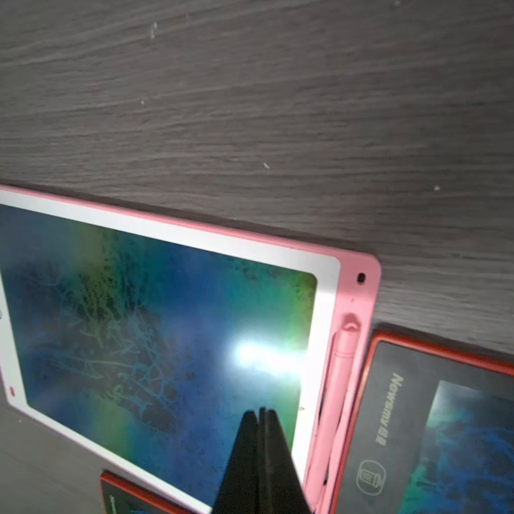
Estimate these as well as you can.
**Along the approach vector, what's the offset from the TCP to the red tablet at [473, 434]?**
1.4 cm.

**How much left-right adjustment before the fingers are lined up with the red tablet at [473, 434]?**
8.4 cm right.

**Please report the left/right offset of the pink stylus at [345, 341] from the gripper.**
3.3 cm right.

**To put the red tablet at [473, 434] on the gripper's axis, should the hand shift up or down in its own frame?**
Down.

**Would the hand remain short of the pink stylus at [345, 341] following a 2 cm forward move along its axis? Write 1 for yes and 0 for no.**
1

